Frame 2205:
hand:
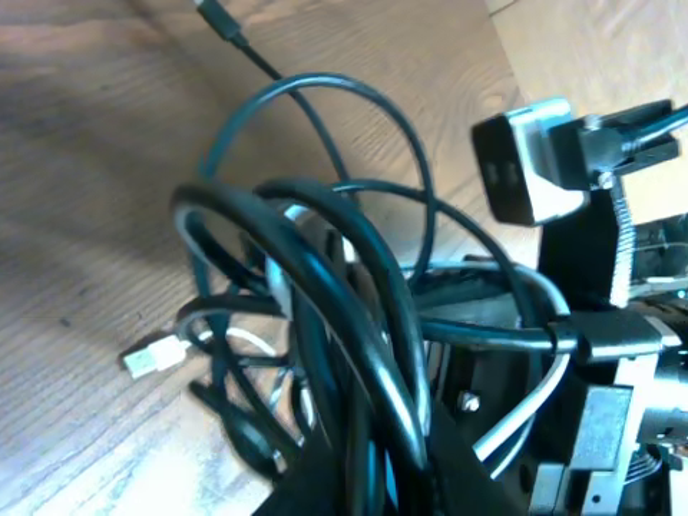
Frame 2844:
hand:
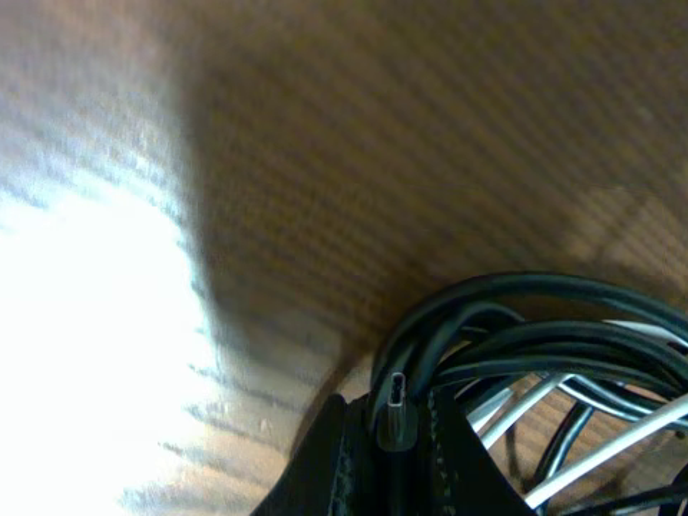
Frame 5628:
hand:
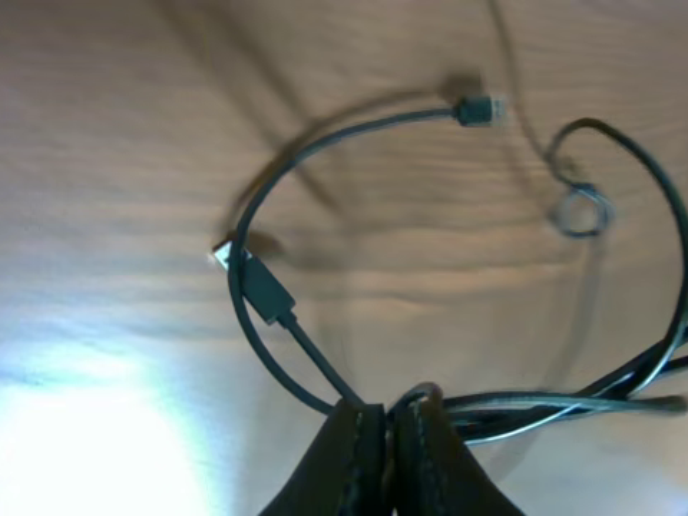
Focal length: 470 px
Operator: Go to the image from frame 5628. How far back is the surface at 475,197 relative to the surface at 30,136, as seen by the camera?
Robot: 10.6 cm
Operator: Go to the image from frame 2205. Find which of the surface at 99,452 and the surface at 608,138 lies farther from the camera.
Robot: the surface at 99,452
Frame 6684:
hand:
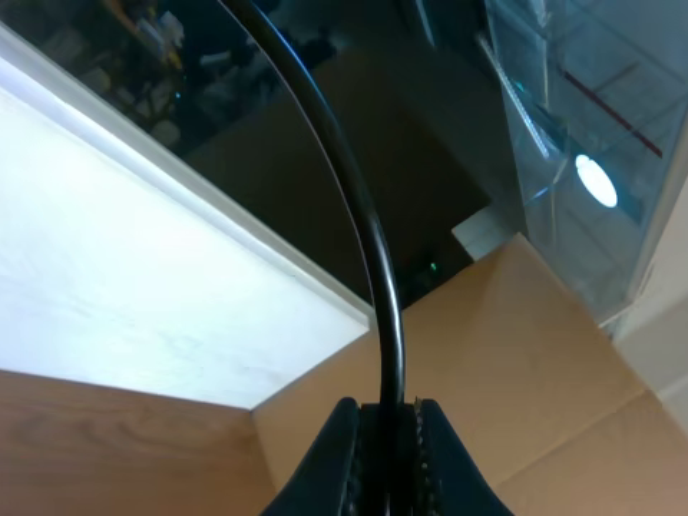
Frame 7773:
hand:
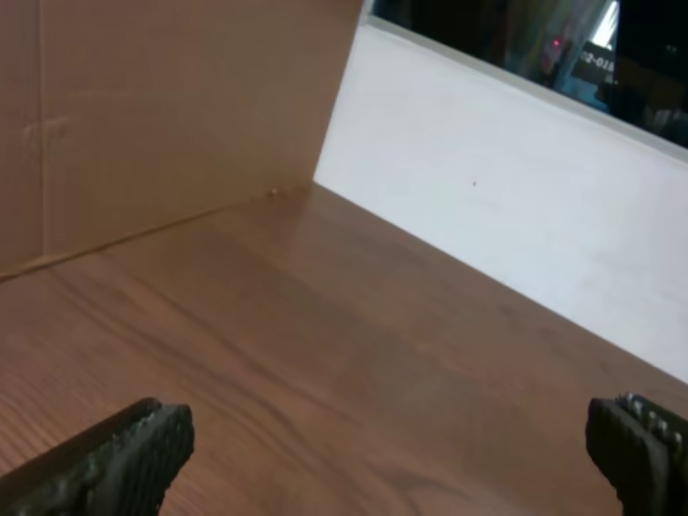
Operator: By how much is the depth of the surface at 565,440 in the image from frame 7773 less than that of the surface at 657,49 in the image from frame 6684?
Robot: 35.1 cm
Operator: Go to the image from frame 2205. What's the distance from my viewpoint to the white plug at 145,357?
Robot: 25.0 cm
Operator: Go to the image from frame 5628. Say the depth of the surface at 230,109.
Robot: 19.6 cm
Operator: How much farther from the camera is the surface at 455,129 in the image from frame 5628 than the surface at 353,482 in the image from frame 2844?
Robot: 19.2 cm
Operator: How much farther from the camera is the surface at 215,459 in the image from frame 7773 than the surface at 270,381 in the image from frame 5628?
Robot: 23.0 cm
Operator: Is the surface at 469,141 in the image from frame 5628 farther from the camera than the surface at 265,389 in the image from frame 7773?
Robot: no
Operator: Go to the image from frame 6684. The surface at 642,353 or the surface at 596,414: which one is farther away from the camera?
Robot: the surface at 642,353
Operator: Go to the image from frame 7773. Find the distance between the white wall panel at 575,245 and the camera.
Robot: 85.6 cm
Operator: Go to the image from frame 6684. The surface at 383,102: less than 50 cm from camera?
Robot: no
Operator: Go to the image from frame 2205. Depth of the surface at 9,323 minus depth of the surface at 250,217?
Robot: 13.7 cm
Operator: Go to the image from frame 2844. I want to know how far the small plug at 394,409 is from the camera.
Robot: 8.4 cm
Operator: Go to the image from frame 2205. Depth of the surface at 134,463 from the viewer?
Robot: 23.8 cm
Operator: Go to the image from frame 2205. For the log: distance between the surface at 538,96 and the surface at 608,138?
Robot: 66.1 cm
